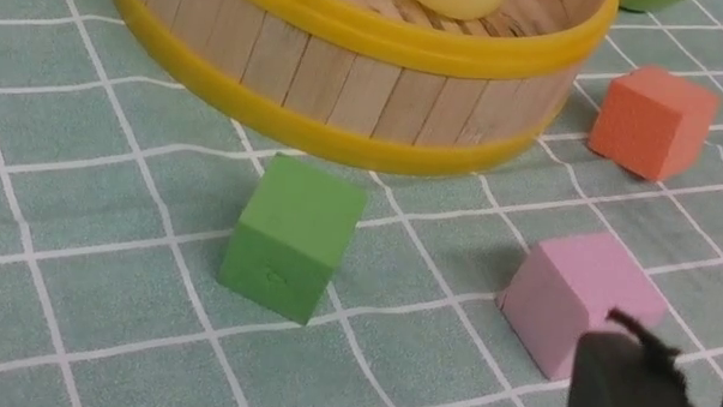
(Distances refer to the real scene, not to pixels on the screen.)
the point at (x=596, y=384) to the point at (x=133, y=367) straight line: 23.0 cm
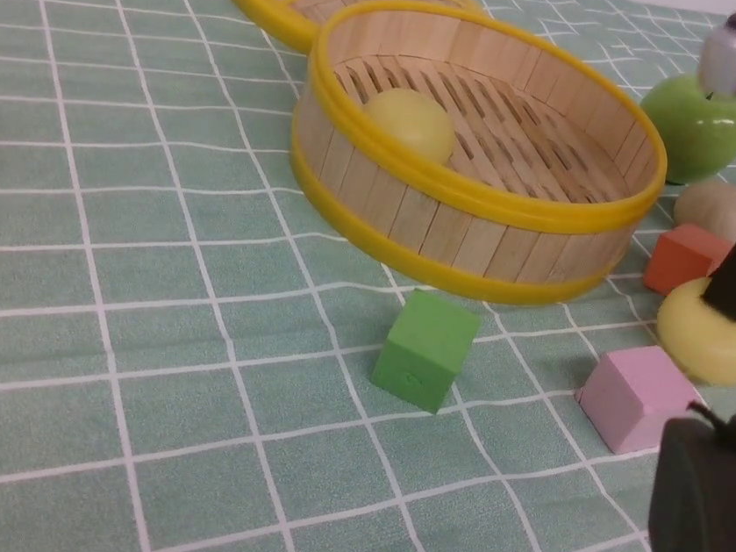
the point at (x=53, y=32) to the point at (x=503, y=403) straight line: 34.4 cm
